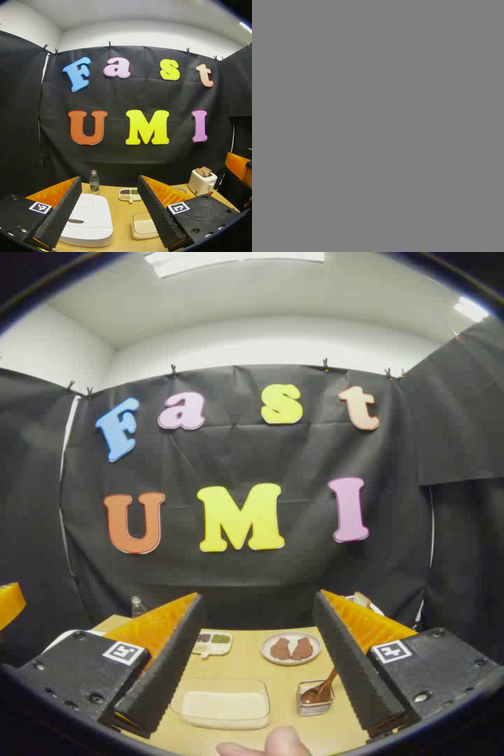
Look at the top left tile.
Input: Is the distance from the camera to the spot at x=18, y=119 smaller than the distance from the camera to the spot at x=65, y=147?
(A) No
(B) Yes
Output: (B) Yes
Input: distance from camera to the spot at x=200, y=179?
(A) 57cm
(B) 38cm
(C) 17cm
(D) 25cm
Output: (A) 57cm
Input: Where along the depth axis is the spot at x=177, y=168, counting from the camera?
(A) 89cm
(B) 134cm
Output: (A) 89cm
Input: Please verify whether the lens is less than 40cm from the spot at x=214, y=111.
(A) Yes
(B) No
Output: (B) No
Input: Distance of the spot at x=77, y=93 from the lens?
(A) 59cm
(B) 93cm
Output: (B) 93cm
Input: Check: the spot at x=110, y=142 nearer than 60cm to camera?
(A) Yes
(B) No
Output: (B) No
Input: In the actual world, the spot at x=214, y=111 is how far from the spot at x=77, y=93?
(A) 119cm
(B) 63cm
Output: (A) 119cm
